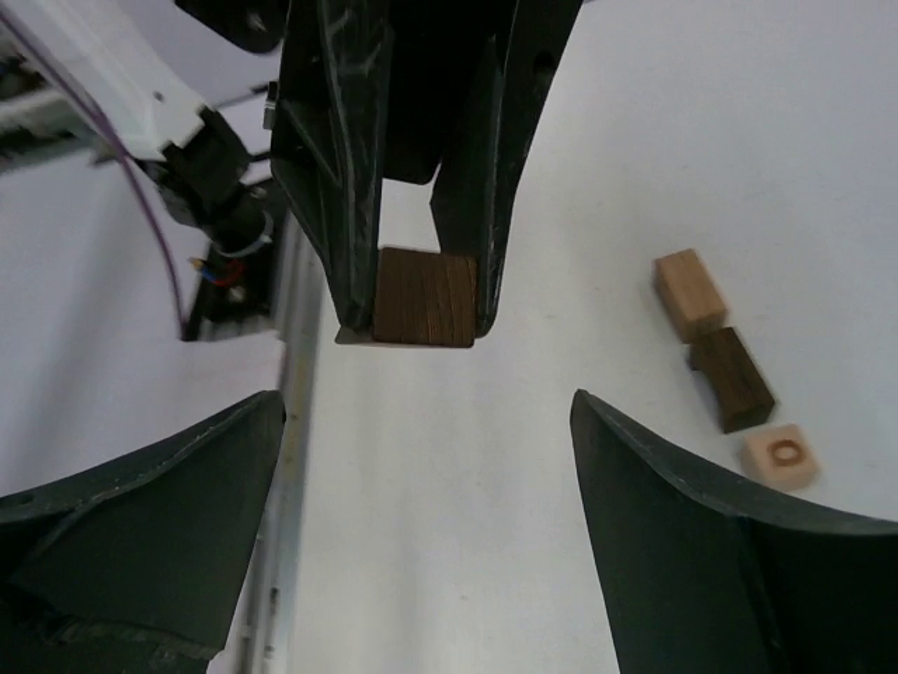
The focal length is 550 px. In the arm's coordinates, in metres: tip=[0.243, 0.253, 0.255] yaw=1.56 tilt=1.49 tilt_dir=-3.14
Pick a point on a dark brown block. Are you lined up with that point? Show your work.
Dark brown block: pixel (425, 301)
Going straight down, the gripper lands at: (515, 584)
Offset right in the image ≈ 0.003 m
Offset up in the image ≈ 0.026 m
Image right, in the arm's axes = (cos(yaw), sin(yaw)) = (cos(1.56), sin(1.56)) = (0.011, 1.000)
Image up, in the arm's axes = (-sin(yaw), cos(yaw)) = (-1.000, 0.011)
Move = offset right × image right + offset up × image up = 0.003 × (0.011, 1.000) + 0.026 × (-1.000, 0.011) = (-0.026, 0.003) m
Target = tip + move = (0.243, 0.253) + (-0.026, 0.003) = (0.217, 0.256) m
Distance to move = √((-0.026)² + 0.003²) = 0.026 m
Lined up (within 0.02 m)? 0.026 ≥ 0.02, so no
